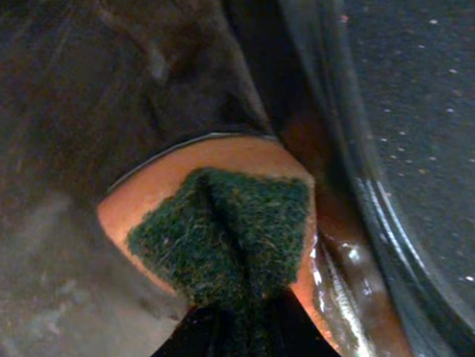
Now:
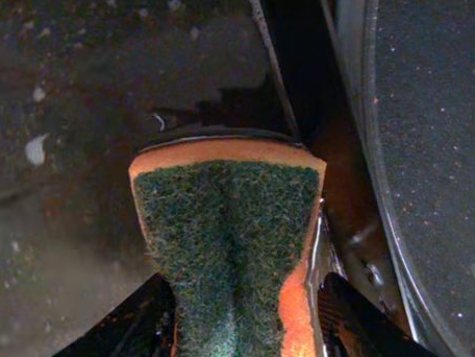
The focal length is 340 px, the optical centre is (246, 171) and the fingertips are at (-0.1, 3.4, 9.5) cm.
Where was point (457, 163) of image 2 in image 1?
[457, 91]
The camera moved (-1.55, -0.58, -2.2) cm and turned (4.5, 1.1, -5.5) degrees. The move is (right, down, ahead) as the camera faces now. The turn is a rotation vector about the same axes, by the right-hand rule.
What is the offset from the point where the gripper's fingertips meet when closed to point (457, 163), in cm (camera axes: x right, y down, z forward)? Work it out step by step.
In image 1: (457, 91)
Lens distortion: small
With the camera's turn undone = (457, 91) rotated by (-4.5, -1.1, 5.5) degrees = (451, 139)
Disparity in y = 139 - 163 = -24 px
Pixels from centre = 139 - 171 = -32 px
Depth = (focal length · move down - pixels from centre · move ahead) / disparity = (340 · (-0.58) - (-32) · (-2.2)) / (-24) = (-197.2 - 70.4) / (-24) = -267.6 / (-24) = 11.2 cm
Right of the camera = (x - centre x) · depth / focal length = (457 - 246) · 11.2 / 340 = 7.0 cm
Down from the camera = (y - centre y) · depth / focal length = (163 - 171) · 11.2 / 340 = -0.3 cm
From the fingertips = (right, down, depth) - fingertips = (7.0, -0.3, 11.2) - (-0.1, 3.4, 9.5) = (7.1, -3.7, 1.7) cm
Would the fingertips close on that exact spot? no
